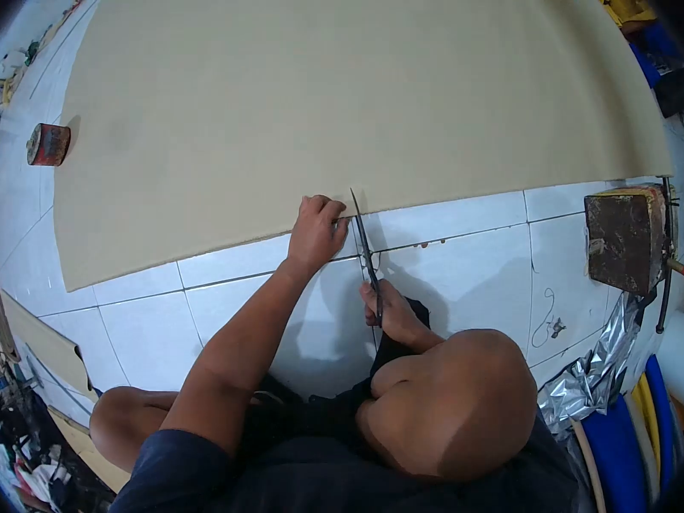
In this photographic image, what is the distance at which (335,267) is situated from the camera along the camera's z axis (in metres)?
0.505

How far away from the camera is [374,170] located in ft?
1.492

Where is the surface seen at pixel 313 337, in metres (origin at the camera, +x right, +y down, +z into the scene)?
(-0.058, 0.168, 0.527)

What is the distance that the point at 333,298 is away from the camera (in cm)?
51.1

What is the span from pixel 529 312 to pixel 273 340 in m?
0.584

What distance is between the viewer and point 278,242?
1.749 ft

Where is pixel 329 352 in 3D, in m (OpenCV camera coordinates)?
(-0.025, 0.204, 0.532)

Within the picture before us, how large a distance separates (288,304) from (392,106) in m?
0.380

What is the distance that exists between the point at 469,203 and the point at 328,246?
0.977ft

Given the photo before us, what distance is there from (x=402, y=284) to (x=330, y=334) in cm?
17.9

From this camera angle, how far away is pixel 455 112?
0.399 meters

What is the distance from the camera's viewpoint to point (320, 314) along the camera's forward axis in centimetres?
51.8

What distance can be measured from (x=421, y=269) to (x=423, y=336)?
0.496ft

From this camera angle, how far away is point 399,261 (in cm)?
50.0

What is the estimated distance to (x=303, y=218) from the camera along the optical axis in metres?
0.421

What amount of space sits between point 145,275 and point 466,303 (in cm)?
74.1

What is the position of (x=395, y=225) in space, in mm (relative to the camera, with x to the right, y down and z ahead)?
(101, -60, 491)

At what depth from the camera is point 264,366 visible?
313 mm
